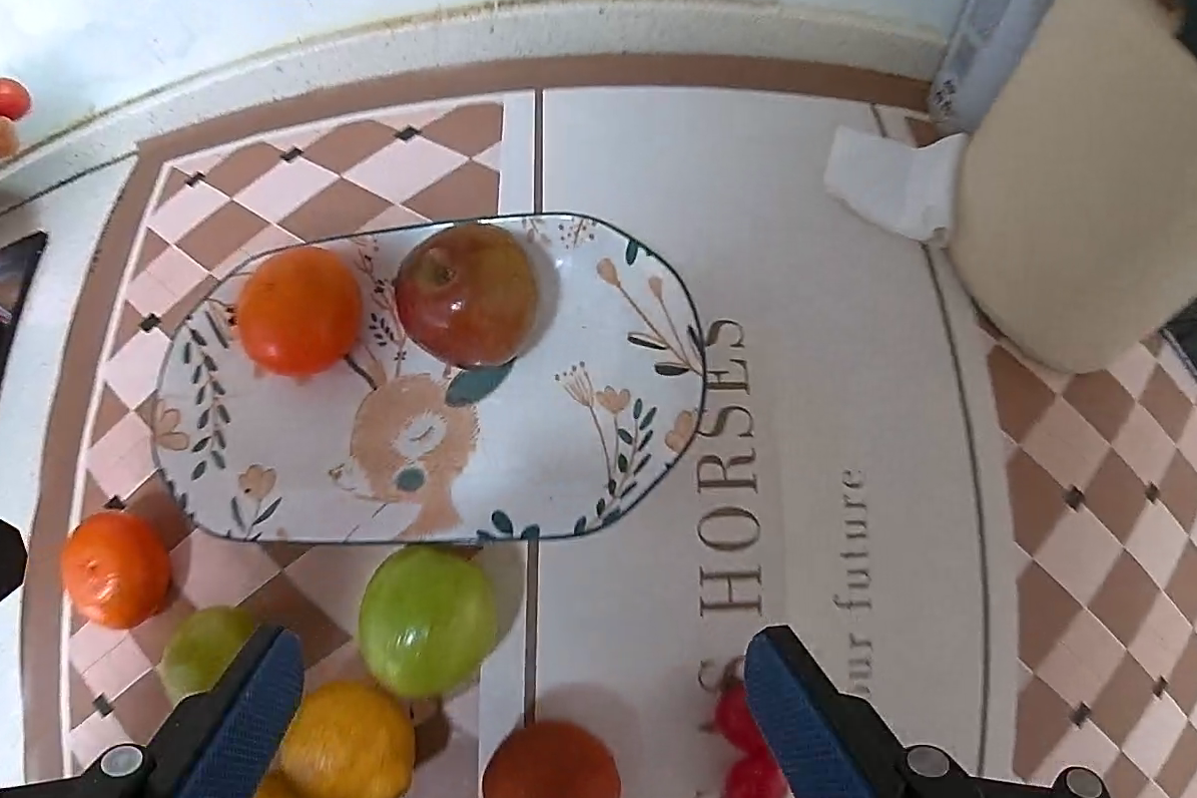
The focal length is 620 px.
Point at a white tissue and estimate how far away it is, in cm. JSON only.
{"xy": [902, 186], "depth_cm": 28.5}
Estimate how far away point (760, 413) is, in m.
0.277
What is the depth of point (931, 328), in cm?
27.5
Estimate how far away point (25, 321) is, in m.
0.370
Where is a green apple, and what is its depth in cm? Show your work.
Position in the image: (428, 613)
Edges: (428, 546), (428, 696)
Span in pixels = 696 - 546 = 150 px
True span: about 5.9 cm
Depth = focal length * true span / span in pixels = 620 * 5.9 / 150 = 24.4 cm
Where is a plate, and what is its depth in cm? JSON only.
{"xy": [395, 445], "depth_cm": 28.9}
